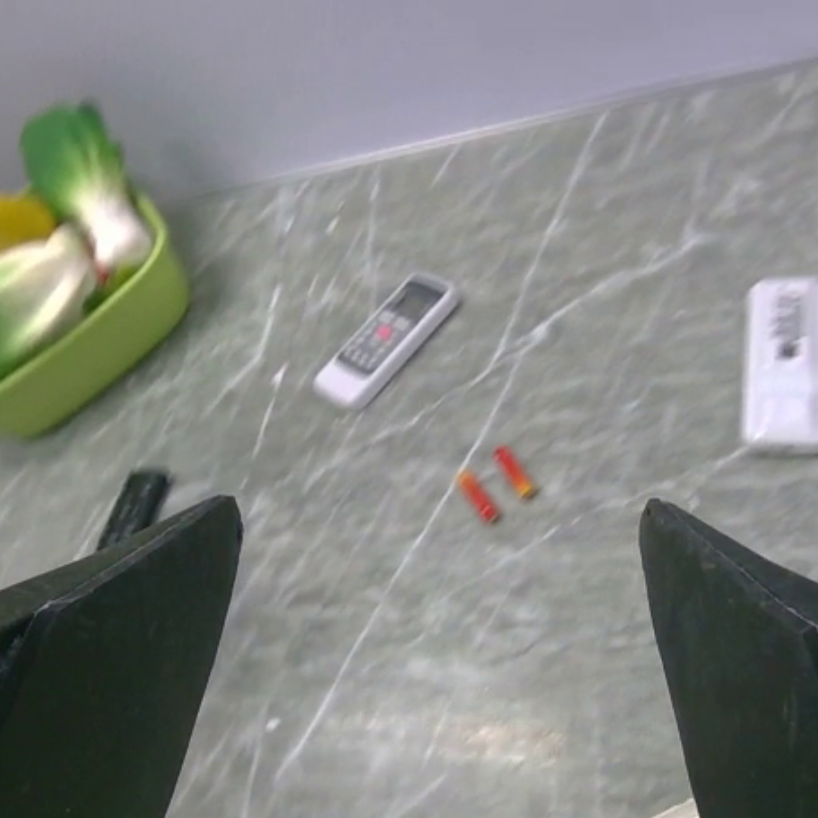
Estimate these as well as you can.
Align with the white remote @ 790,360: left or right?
The white remote @ 790,360? right.
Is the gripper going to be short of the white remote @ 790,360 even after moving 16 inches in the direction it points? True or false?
false
